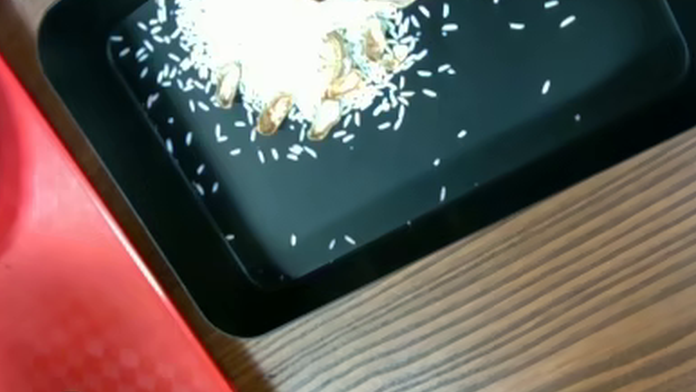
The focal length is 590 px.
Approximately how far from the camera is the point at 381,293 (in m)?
0.317

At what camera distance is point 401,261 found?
0.284 metres

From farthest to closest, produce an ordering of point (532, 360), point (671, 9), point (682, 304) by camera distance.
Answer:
point (532, 360)
point (682, 304)
point (671, 9)

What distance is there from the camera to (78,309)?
0.368 metres

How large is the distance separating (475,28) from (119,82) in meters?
0.187

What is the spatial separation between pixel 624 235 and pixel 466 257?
7.8cm

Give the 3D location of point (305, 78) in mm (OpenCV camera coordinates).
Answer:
(-21, -57, 289)

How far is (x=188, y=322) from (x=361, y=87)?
0.176 meters

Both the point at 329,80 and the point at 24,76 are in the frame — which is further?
the point at 24,76

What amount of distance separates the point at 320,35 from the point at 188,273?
0.135 meters

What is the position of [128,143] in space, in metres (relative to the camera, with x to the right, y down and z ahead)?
(-0.113, -0.027, 0.307)

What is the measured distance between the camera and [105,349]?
37.1 cm

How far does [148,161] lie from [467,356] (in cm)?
20.0

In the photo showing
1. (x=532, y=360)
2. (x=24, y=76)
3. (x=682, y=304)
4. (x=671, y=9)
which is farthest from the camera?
(x=24, y=76)

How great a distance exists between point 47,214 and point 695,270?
356 millimetres

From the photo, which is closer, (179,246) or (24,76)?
(179,246)

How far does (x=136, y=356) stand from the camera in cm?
36.6

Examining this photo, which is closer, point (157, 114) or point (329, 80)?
point (329, 80)

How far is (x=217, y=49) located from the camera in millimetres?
299

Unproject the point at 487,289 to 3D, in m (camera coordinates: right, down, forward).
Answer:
(0.073, 0.049, 0.302)

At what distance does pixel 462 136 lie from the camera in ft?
0.924

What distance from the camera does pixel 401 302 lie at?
0.316 m

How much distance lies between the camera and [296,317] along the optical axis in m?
0.297
